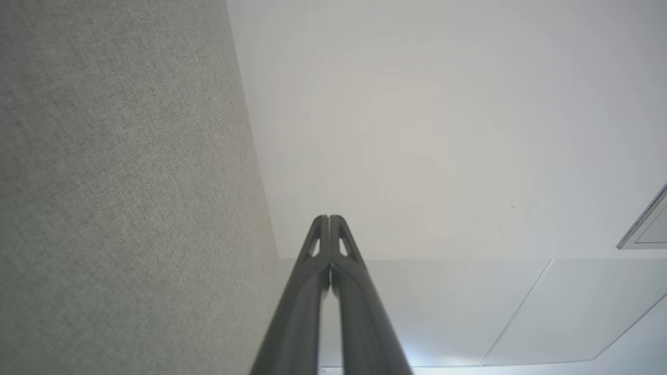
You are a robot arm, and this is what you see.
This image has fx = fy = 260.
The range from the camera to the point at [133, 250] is 16.2 centimetres.
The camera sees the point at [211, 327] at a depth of 25.4 centimetres.
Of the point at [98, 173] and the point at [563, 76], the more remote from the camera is the point at [563, 76].
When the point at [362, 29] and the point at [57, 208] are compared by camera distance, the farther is the point at [362, 29].
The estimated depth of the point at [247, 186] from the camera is 37.8 centimetres.
